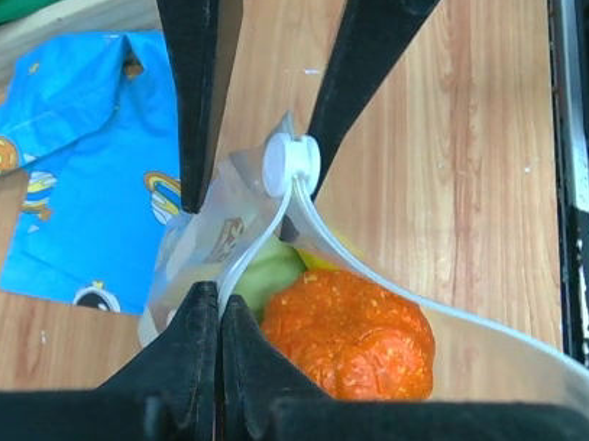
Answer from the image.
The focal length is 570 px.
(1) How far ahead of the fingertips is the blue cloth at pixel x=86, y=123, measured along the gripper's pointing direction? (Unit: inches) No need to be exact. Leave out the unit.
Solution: 9
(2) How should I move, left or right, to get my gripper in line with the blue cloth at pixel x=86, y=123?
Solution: left
